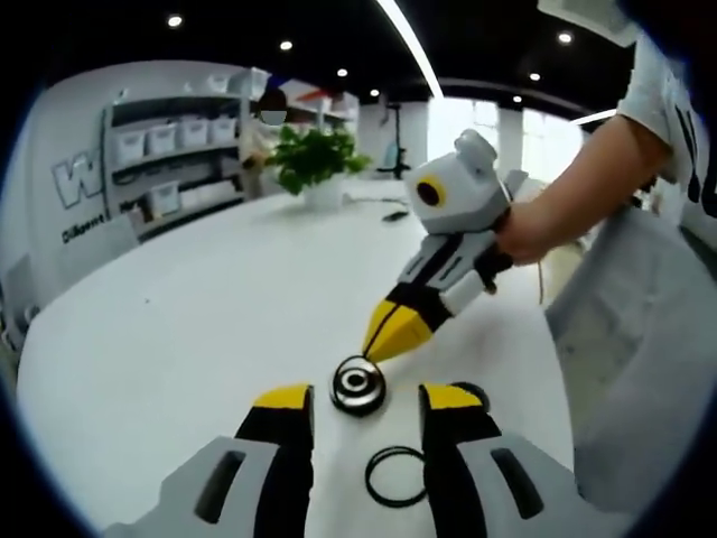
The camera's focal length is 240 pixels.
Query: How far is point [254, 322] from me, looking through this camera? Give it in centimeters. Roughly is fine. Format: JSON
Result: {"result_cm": 26}
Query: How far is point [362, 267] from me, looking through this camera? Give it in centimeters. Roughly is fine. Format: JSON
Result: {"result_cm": 38}
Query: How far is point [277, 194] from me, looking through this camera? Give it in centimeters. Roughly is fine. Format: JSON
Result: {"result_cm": 133}
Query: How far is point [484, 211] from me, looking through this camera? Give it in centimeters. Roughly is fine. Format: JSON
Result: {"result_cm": 16}
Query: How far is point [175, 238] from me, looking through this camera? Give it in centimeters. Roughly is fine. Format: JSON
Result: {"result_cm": 65}
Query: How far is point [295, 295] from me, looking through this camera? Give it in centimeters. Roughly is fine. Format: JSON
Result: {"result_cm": 31}
